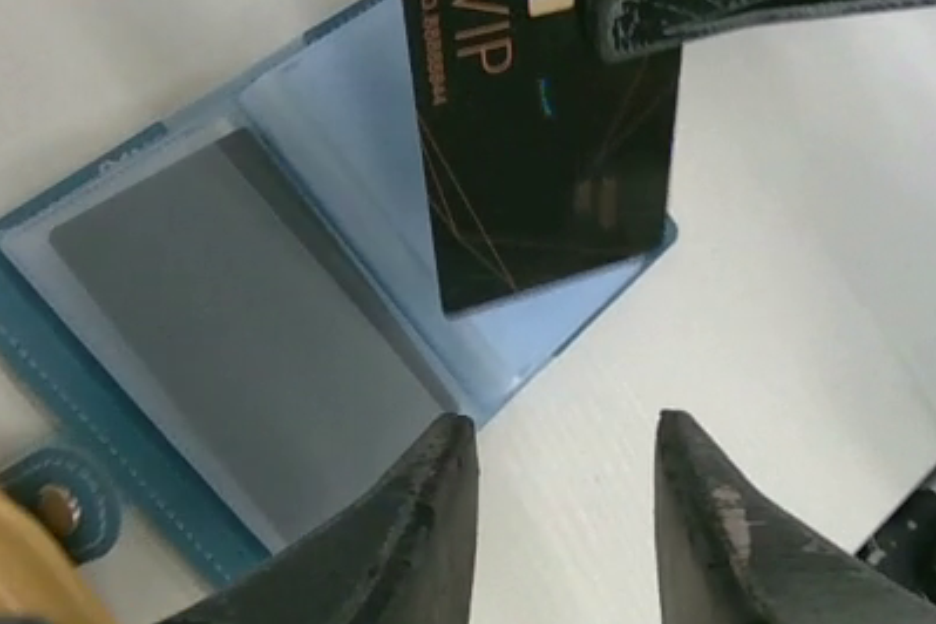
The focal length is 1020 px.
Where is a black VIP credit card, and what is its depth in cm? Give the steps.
Position in the image: (552, 123)
Endpoints: (417, 129), (676, 95)
Size in pixels = √((676 - 417)² + (129 - 95)²) = 261 px
Actual size ≈ 5.1 cm
Depth = focal length × actual size / size in pixels = 1020 × 5.1 / 261 = 19.9 cm
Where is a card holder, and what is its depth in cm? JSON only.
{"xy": [249, 334], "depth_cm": 22.3}
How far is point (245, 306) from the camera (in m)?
0.22
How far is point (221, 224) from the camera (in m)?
0.23
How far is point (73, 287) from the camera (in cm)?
20.6
